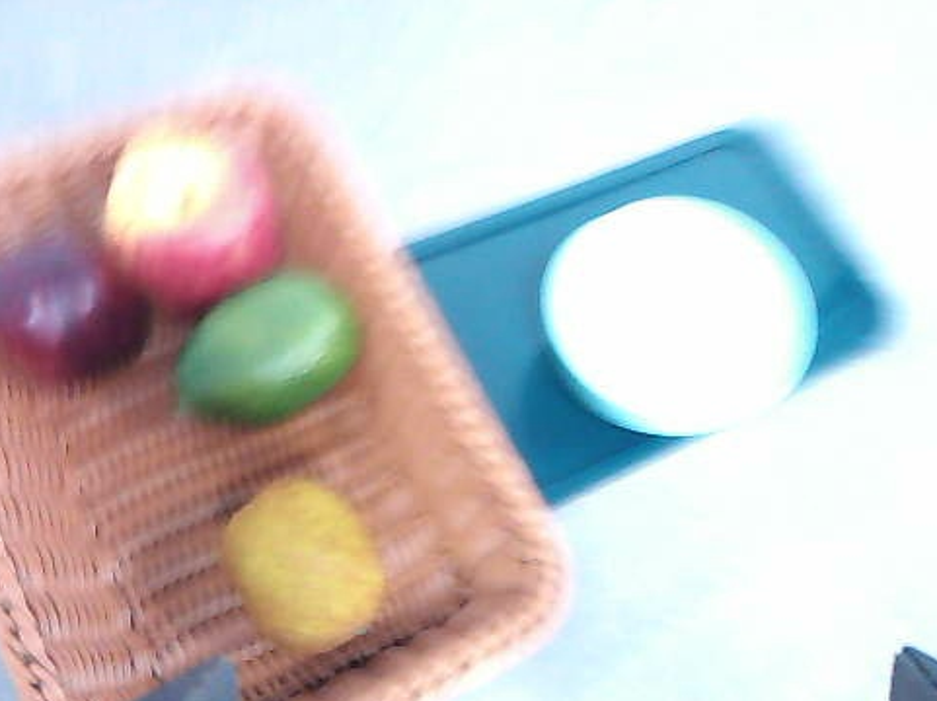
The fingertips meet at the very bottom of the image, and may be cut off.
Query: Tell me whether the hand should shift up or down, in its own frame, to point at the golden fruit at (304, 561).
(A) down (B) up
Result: A
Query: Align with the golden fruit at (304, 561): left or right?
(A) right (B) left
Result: B
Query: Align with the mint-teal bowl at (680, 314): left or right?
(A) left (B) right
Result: B
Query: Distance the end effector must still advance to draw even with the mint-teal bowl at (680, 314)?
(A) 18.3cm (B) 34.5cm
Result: B
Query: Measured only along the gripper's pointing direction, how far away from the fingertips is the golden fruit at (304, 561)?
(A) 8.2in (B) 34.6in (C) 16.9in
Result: A
